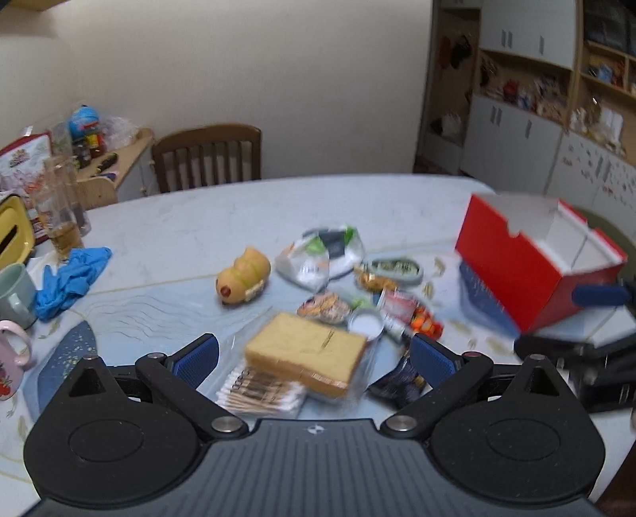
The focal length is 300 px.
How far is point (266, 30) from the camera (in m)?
0.90
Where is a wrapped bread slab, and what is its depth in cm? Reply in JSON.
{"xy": [308, 358], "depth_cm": 25.8}
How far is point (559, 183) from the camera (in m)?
1.55
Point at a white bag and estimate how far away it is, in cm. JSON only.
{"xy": [320, 254], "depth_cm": 38.3}
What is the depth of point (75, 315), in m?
0.32
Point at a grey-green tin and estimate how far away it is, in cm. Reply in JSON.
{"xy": [395, 271], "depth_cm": 40.2}
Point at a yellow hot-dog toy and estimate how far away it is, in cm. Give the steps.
Location: (243, 275)
Edges: (219, 301), (267, 258)
Size in the image = sqrt((267 - 219)**2 + (301 - 258)**2) = 64 px
Real size ~ 7.9 cm
Distance from the camera = focal length * real size / size in the image = 300 * 7.9 / 64 = 37.0 cm
